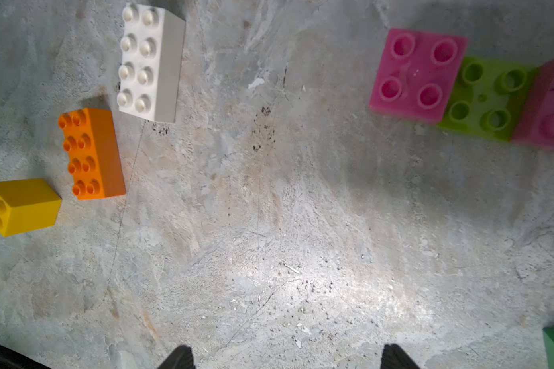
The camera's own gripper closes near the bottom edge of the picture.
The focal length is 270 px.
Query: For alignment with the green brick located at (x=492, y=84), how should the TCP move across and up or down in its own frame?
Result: Right 3.7 inches, up 3.1 inches
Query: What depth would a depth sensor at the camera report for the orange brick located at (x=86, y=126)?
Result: Around 7.9 inches
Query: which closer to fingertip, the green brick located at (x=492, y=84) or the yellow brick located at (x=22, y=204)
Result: The green brick
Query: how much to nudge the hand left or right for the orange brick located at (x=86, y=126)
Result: Left 5.9 inches
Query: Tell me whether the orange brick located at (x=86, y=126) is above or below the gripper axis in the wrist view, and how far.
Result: Up 1.9 inches
